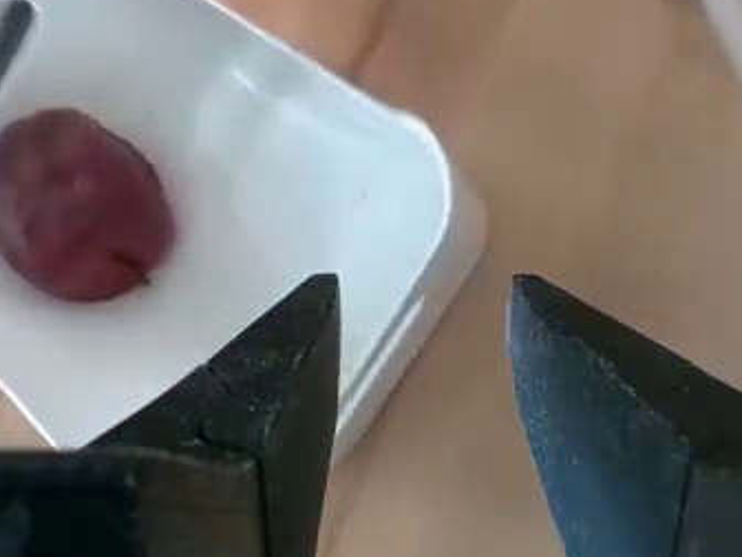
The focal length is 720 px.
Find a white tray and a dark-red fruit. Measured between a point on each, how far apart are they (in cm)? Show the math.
White tray: at (226, 184), depth ≈ 30.0 cm
Dark-red fruit: at (78, 202), depth ≈ 26.1 cm
Offset in the image plane ≈ 4.7 cm
Depth offset = 30.0 - 26.1 = 3.9 cm
Straight-line distance = sqrt(offset in the image plane^2 + depth offset^2) = sqrt(4.7^2 + 3.9^2) = 6.1 cm
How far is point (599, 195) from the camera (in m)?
0.240
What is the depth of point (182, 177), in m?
0.310
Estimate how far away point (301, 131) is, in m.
0.289
